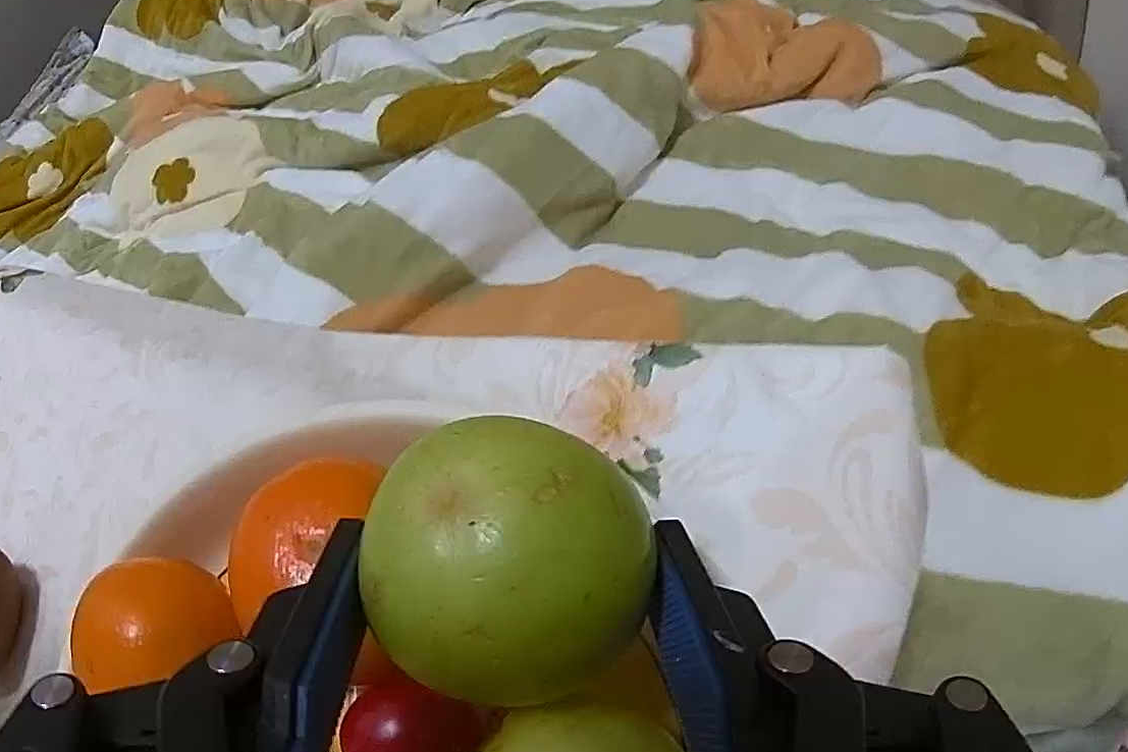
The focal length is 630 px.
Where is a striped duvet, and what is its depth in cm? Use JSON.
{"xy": [606, 143], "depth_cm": 50.7}
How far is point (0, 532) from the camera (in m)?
0.23
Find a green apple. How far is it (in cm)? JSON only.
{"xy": [506, 562], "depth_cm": 8.7}
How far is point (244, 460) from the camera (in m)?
0.17
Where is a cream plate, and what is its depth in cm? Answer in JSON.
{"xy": [219, 489], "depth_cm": 17.2}
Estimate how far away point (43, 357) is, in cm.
29.4
